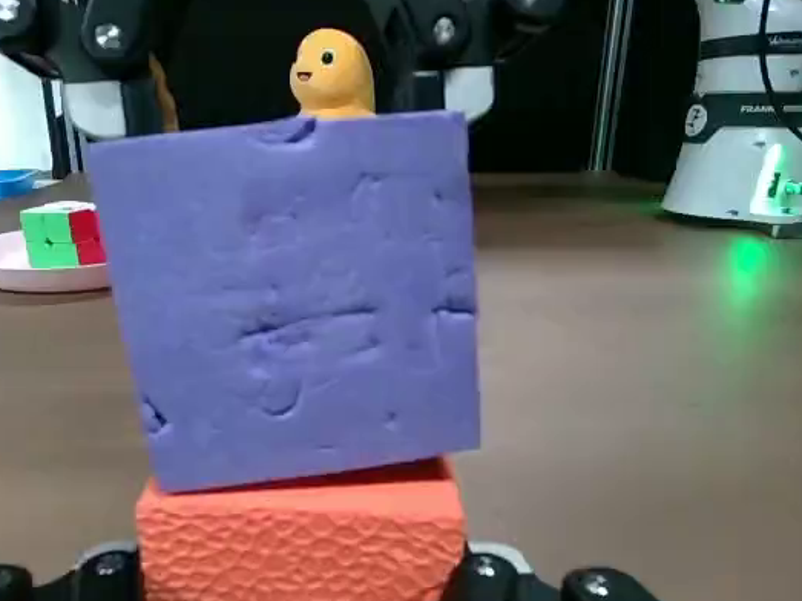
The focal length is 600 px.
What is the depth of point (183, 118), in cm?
126.0
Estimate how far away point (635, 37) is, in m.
1.24
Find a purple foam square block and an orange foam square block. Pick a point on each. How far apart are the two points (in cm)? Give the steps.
Purple foam square block: at (301, 338), depth ≈ 9.2 cm
Orange foam square block: at (301, 560), depth ≈ 9.9 cm
Offset across the image ≈ 3.7 cm
Depth offset = 9.9 - 9.2 = 0.7 cm
Total distance = √(offset across the image² + depth offset²) = √(3.7² + 0.7²) = 3.8 cm
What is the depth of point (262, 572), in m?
0.10
